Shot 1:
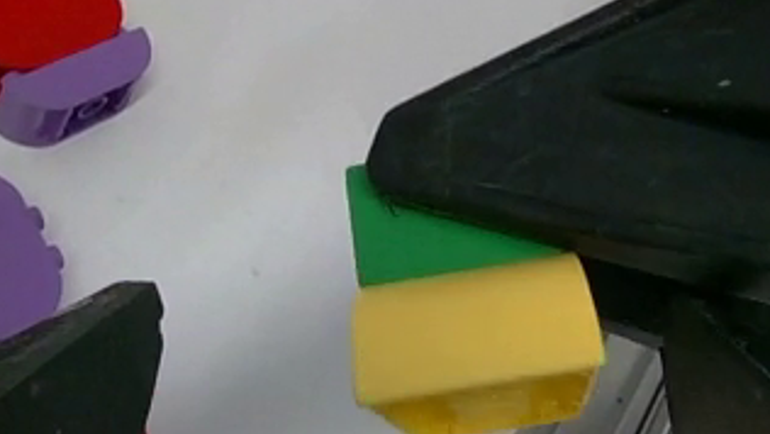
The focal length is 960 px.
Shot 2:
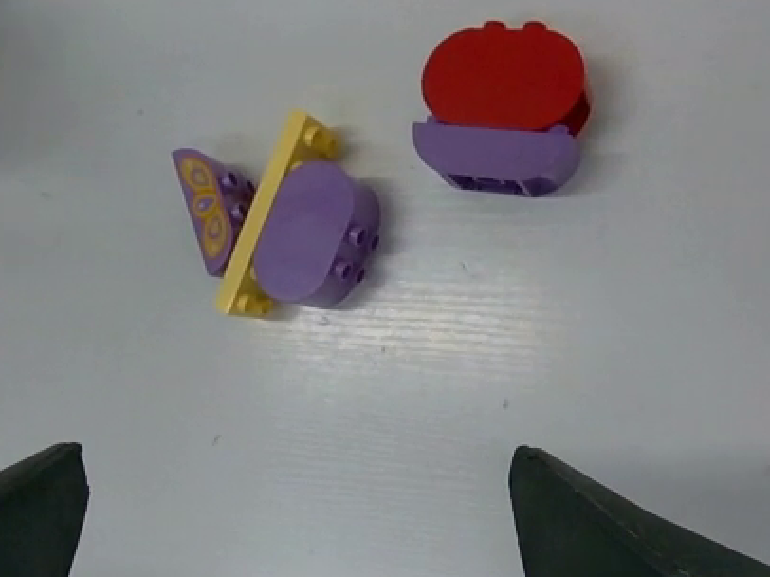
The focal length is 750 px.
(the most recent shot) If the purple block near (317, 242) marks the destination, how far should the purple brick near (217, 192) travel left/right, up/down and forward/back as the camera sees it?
46 millimetres right / 26 millimetres down / 21 millimetres back
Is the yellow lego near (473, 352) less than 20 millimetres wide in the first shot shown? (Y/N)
N
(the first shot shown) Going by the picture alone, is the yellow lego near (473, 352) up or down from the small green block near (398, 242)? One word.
down
